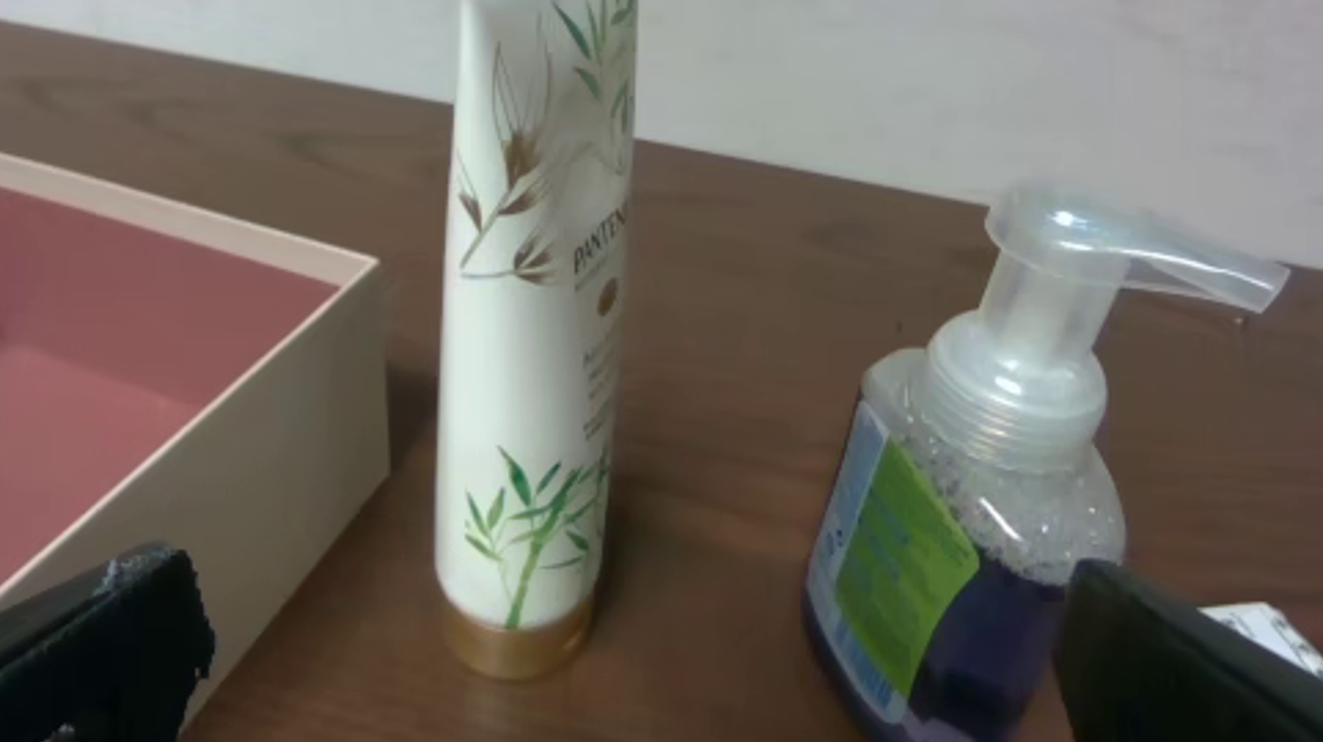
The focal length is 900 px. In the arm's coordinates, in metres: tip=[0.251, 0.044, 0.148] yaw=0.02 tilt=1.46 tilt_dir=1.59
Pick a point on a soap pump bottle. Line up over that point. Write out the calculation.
Soap pump bottle: at (986, 529)
Where the gripper would land: below the image
Offset right in the image ≈ 0.087 m
Offset up in the image ≈ 0.084 m
Image right, in the arm's axes = (cos(yaw), sin(yaw)) = (cos(0.02), sin(0.02)) = (1.000, 0.020)
Image up, in the arm's axes = (-sin(yaw), cos(yaw)) = (-0.020, 1.000)
Move = offset right * image right + offset up * image up = 0.087 * (1.000, 0.020) + 0.084 * (-0.020, 1.000) = (0.085, 0.086) m
New position = tip + move = (0.251, 0.044) + (0.085, 0.086) = (0.336, 0.130) m
Distance to move = sqrt(0.085^2 + 0.086^2) = 0.121 m
Lined up before moving (within 0.02 m)? 0.121 >= 0.02, so no
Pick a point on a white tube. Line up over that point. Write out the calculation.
White tube: at (534, 281)
Where the gripper would land: below the image
Offset right in the image ≈ -0.017 m
Offset up in the image ≈ 0.097 m
Image right, in the arm's axes = (cos(yaw), sin(yaw)) = (cos(0.02), sin(0.02)) = (1.000, 0.020)
Image up, in the arm's axes = (-sin(yaw), cos(yaw)) = (-0.020, 1.000)
Move = offset right * image right + offset up * image up = -0.017 * (1.000, 0.020) + 0.097 * (-0.020, 1.000) = (-0.019, 0.097) m
New position = tip + move = (0.251, 0.044) + (-0.019, 0.097) = (0.232, 0.141) m
Distance to move = sqrt((-0.019)^2 + 0.097^2) = 0.099 m
Lined up before moving (within 0.02 m)? 0.099 >= 0.02, so no
